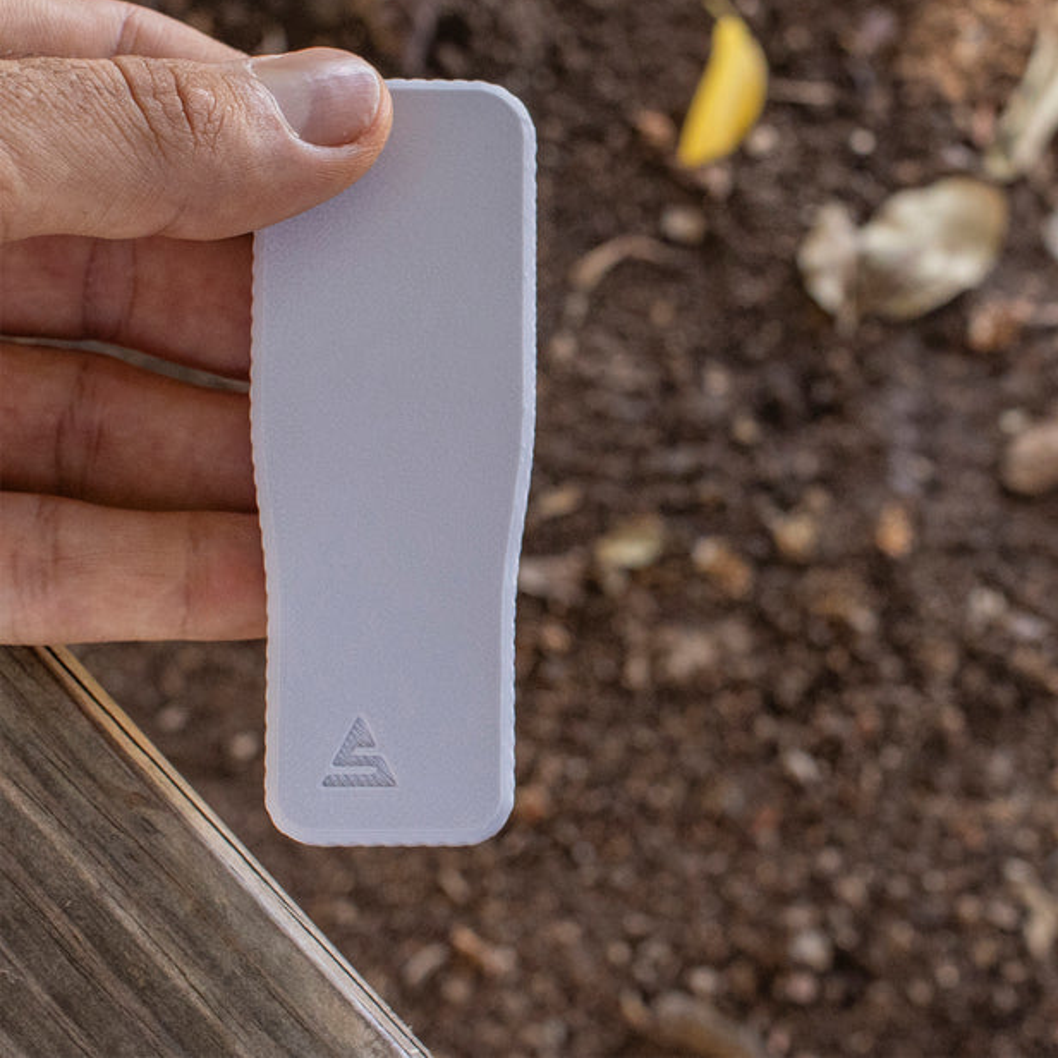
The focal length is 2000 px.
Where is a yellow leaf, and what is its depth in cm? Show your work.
Location: (725, 95)
Edge pixels: (699, 167), (746, 23)
Span in the image = sqrt((746 - 699)**2 + (167 - 23)**2) = 151 px
Real span ~ 3.3 cm
Depth = focal length * real span / span in the image = 2000 * 3.3 / 151 = 43.7 cm
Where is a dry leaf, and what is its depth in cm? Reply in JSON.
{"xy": [1050, 83], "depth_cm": 44.3}
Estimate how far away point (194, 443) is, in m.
0.342
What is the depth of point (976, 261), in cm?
43.1
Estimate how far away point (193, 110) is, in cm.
29.3
